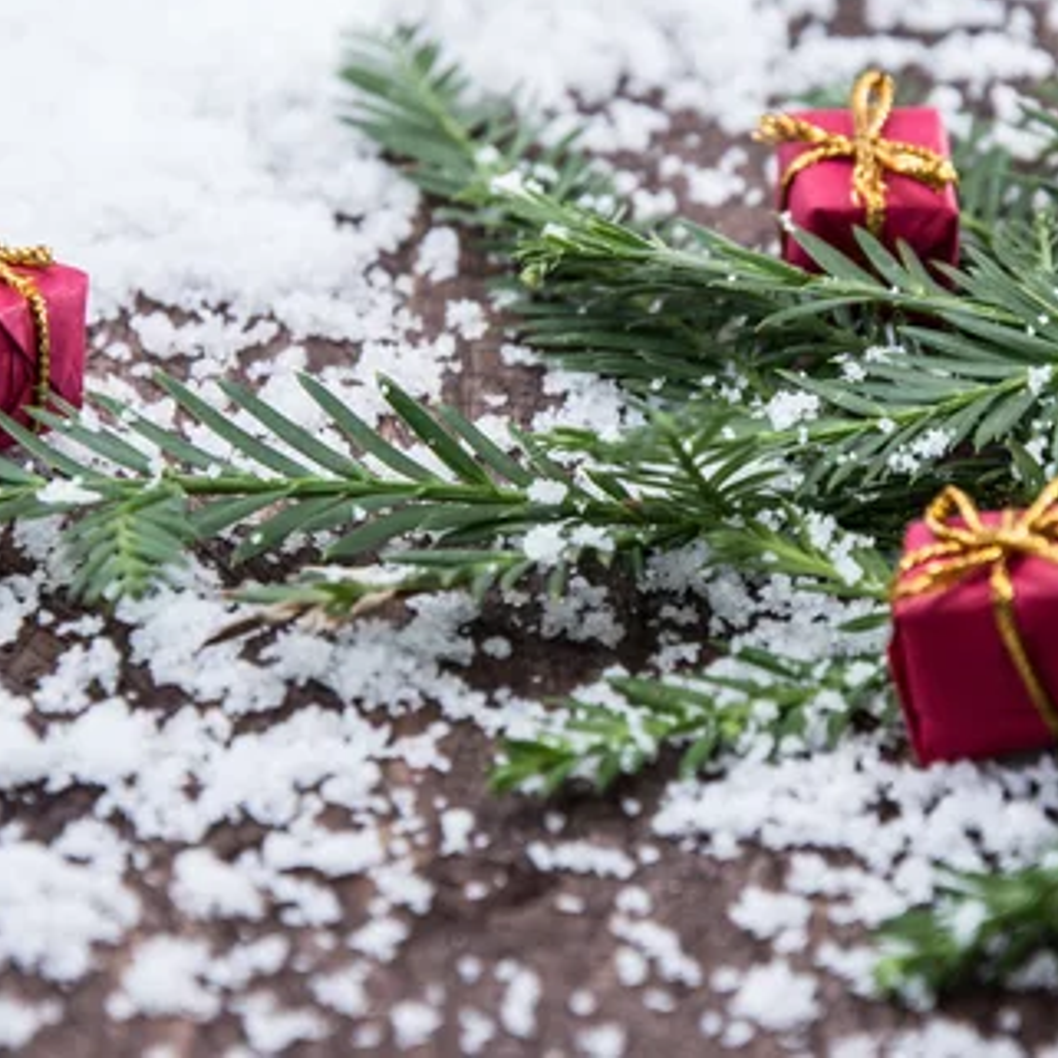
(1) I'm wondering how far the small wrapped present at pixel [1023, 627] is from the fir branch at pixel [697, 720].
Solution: 3.8 cm
